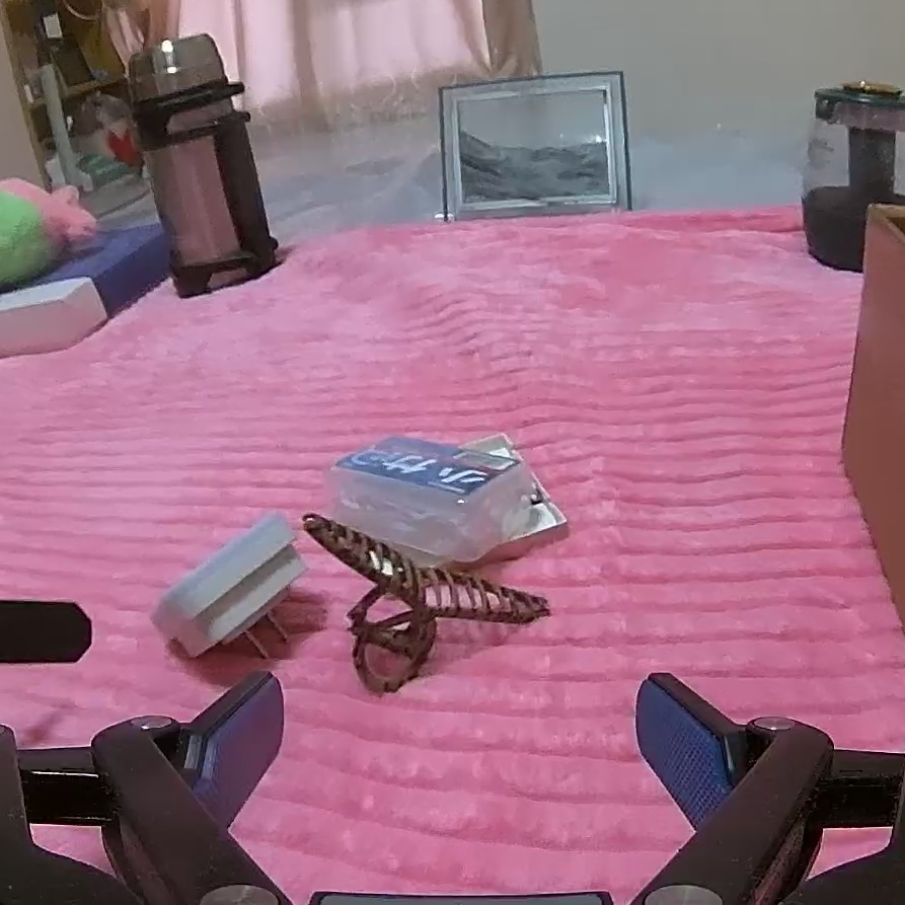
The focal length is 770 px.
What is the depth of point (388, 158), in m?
1.300
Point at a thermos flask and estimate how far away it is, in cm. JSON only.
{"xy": [200, 164], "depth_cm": 70.3}
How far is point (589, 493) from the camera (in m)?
0.359
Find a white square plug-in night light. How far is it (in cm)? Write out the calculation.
Location: (232, 582)
Endpoints: (209, 556), (260, 623)
Apparent size = √((260 - 209)² + (623 - 556)²) = 84 px
Actual size ≈ 3.3 cm
Distance from the camera = focal length · actual size / apparent size = 770 · 3.3 / 84 = 30.2 cm
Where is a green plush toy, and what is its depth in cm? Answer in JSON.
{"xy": [7, 230], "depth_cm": 74.4}
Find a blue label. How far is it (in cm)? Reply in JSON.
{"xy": [428, 488], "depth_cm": 32.1}
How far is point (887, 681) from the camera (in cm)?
23.4
